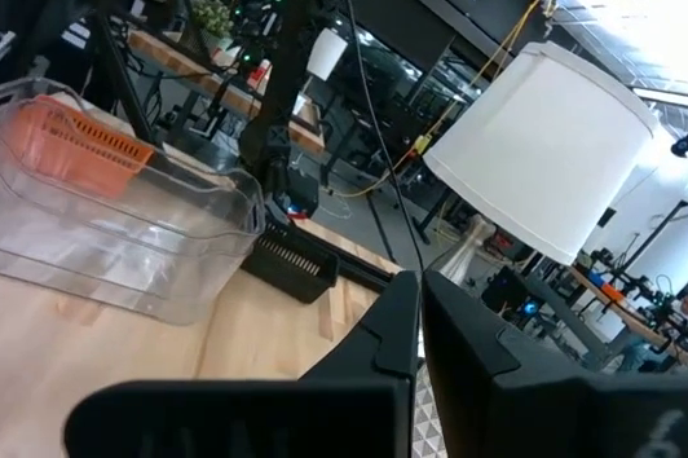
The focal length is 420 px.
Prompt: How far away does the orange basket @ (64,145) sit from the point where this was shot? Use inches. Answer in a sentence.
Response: Along the camera's viewing axis, the orange basket @ (64,145) is 20.4in out.

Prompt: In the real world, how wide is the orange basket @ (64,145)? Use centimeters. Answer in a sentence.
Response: The orange basket @ (64,145) is roughly 8.9cm across.

